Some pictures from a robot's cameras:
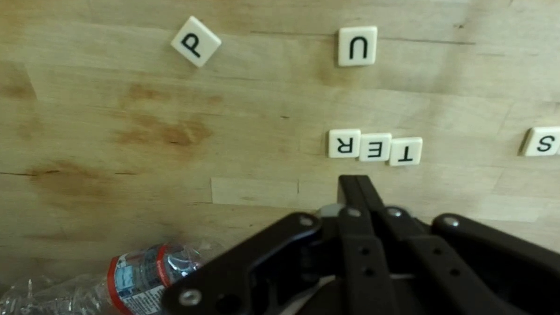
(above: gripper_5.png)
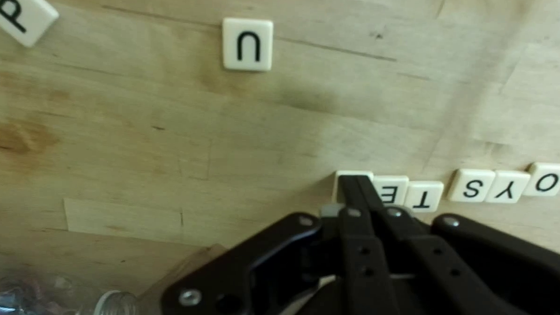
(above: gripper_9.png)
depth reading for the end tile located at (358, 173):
0.172 metres
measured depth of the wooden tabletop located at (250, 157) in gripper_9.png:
0.166 metres
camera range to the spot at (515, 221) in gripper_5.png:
0.244 metres
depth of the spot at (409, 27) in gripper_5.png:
0.172 metres
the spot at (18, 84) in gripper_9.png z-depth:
0.145 metres
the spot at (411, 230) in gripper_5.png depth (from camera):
0.113 metres
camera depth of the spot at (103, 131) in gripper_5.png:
0.213 metres
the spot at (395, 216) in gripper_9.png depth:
0.123 metres
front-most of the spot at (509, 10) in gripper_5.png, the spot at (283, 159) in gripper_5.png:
the spot at (509, 10) in gripper_5.png
